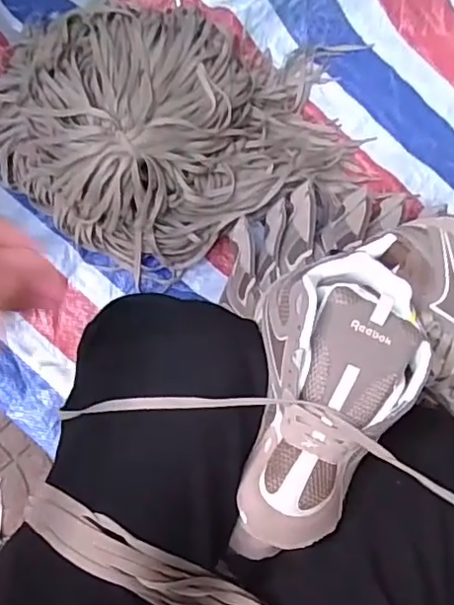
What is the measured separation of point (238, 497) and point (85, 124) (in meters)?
0.485

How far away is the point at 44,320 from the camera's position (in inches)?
32.40

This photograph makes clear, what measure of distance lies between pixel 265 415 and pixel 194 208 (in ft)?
1.258

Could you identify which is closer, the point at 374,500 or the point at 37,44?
the point at 374,500

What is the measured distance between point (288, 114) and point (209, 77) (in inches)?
5.48

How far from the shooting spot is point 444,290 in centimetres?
51.6

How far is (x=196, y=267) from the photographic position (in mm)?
851

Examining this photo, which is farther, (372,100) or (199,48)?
(372,100)

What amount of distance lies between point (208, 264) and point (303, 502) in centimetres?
47.6

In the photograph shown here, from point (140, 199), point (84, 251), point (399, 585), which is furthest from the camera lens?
point (84, 251)

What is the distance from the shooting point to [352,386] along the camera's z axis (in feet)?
1.473

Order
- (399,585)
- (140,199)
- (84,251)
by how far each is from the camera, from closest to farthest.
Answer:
(399,585) < (140,199) < (84,251)

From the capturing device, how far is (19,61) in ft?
2.831

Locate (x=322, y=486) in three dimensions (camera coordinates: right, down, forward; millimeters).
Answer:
(76, 146, 444)

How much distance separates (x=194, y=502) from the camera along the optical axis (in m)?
0.436

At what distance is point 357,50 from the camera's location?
934 mm

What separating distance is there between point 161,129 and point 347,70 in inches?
13.20

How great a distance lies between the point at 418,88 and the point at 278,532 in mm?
713

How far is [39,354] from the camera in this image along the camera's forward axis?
0.814 metres

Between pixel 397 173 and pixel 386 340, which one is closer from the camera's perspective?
pixel 386 340

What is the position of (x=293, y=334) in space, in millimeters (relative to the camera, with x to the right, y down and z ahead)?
(51, 28, 451)

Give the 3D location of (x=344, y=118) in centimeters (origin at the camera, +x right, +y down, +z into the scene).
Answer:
(16.7, -24.2, 91.4)

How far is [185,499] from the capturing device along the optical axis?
1.408ft
